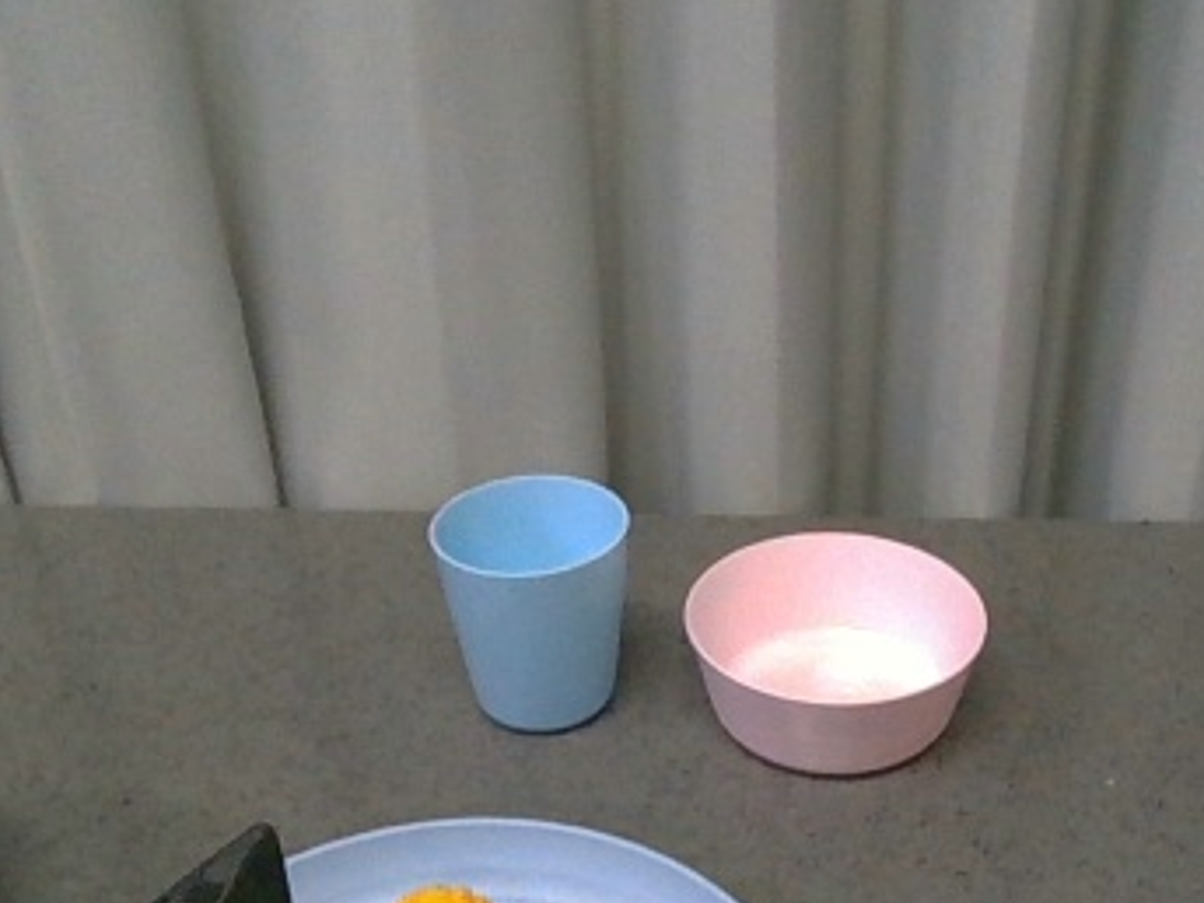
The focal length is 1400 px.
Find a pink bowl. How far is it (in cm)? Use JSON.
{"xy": [831, 649], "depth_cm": 60.8}
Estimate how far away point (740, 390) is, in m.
0.69
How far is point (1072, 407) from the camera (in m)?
0.72
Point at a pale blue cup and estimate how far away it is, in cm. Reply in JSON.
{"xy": [533, 596], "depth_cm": 51.8}
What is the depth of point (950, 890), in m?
0.48
